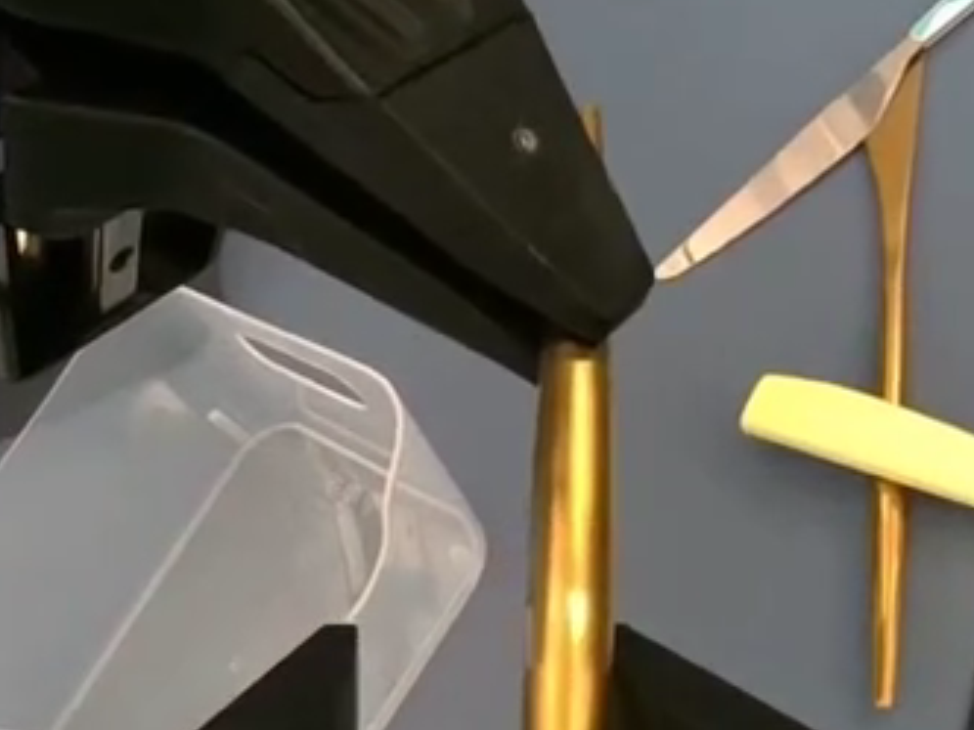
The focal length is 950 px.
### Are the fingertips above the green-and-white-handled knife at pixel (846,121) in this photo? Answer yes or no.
No.

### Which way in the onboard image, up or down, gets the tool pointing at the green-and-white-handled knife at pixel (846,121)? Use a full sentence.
In the wrist camera frame, the gripper points at the green-and-white-handled knife at pixel (846,121) by going up.

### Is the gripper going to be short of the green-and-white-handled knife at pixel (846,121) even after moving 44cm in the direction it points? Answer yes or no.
no

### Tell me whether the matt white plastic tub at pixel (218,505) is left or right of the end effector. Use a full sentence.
Compared with the jaws, the matt white plastic tub at pixel (218,505) is off to the left.

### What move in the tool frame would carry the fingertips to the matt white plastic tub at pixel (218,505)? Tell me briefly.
The gripper should go 7.5cm left, 7.6cm down and 25.3cm forward.

